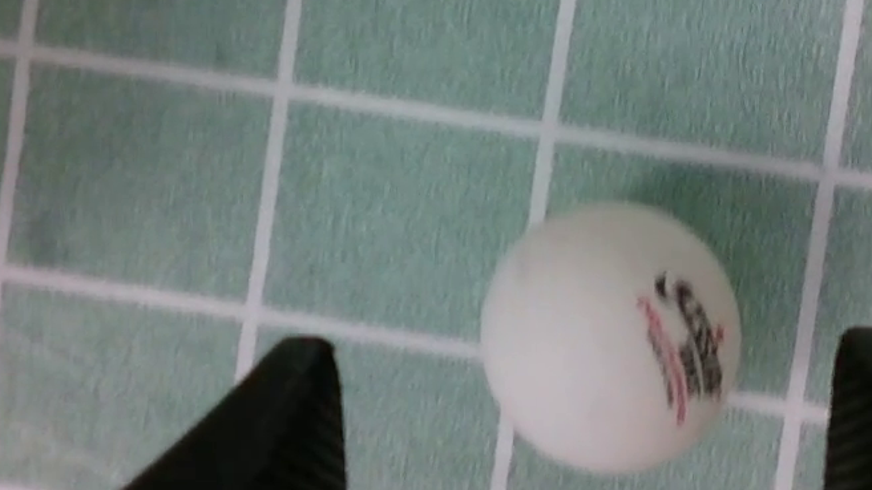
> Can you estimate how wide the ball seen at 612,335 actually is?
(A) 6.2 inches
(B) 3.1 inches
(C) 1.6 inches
(C)
